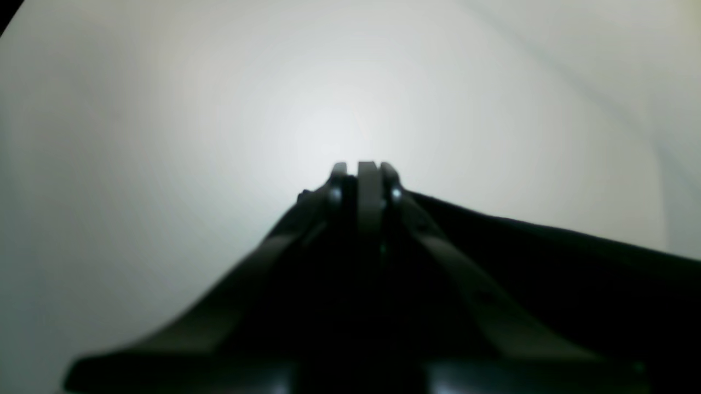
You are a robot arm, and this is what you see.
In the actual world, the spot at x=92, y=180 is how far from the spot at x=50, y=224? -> Roughly 3.6 centimeters.
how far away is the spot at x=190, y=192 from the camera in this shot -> Roughly 21.0 centimeters.
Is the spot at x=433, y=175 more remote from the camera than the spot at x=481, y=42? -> Nope.
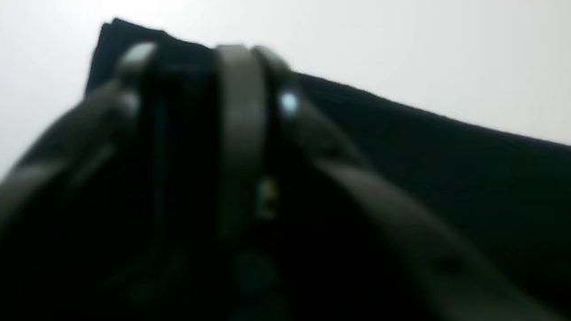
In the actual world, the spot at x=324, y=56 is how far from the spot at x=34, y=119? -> Roughly 9.8 centimeters.
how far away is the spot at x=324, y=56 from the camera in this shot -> Roughly 17.1 centimeters.
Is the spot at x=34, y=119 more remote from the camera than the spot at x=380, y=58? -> Nope.
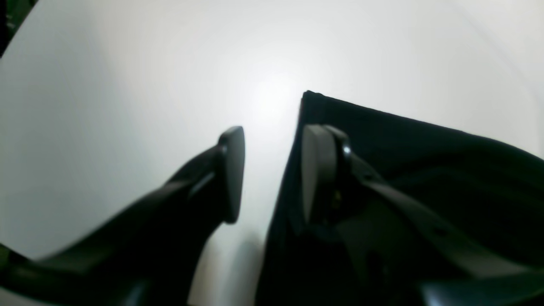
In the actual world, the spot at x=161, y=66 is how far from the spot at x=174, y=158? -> Roughly 9.9 centimeters.
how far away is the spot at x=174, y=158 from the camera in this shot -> Roughly 20.5 centimeters.
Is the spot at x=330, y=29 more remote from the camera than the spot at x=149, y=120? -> Yep.
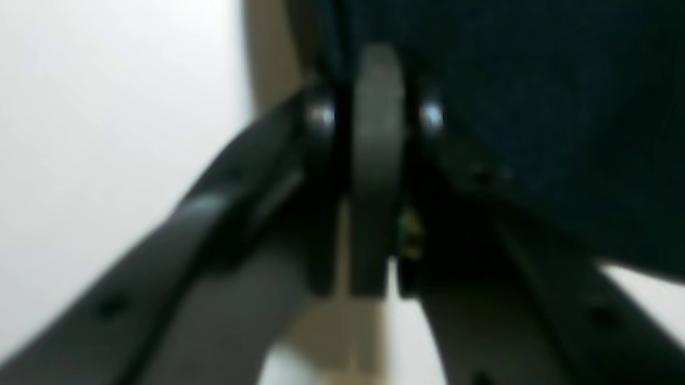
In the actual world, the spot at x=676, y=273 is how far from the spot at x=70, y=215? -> Roughly 16.4 centimeters.
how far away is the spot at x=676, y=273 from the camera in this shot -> Roughly 17.5 centimeters.
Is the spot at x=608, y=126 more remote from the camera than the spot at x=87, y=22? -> Yep.
